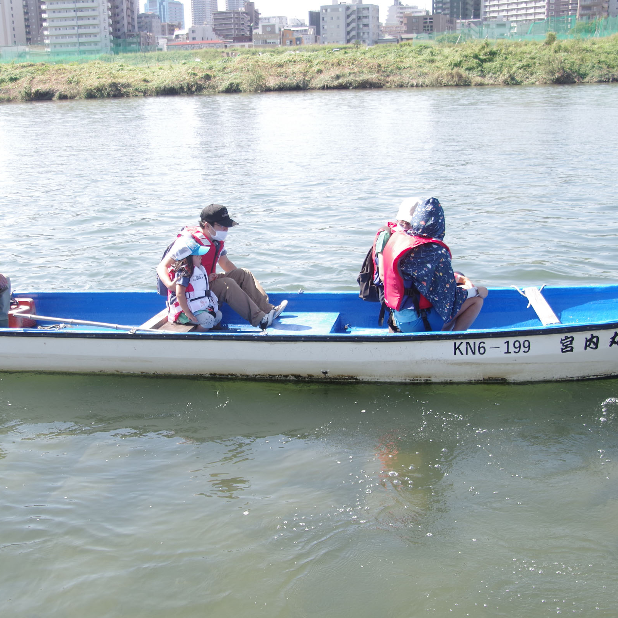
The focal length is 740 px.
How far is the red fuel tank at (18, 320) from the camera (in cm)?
835.9
